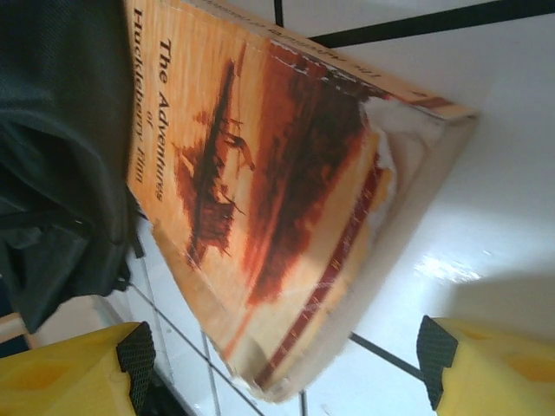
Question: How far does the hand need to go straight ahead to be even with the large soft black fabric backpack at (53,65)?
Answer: Approximately 3 in.

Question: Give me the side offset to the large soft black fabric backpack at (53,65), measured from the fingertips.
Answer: For the large soft black fabric backpack at (53,65): 4 in to the left.

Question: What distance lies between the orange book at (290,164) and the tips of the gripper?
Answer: Around 2 in, I'd say.

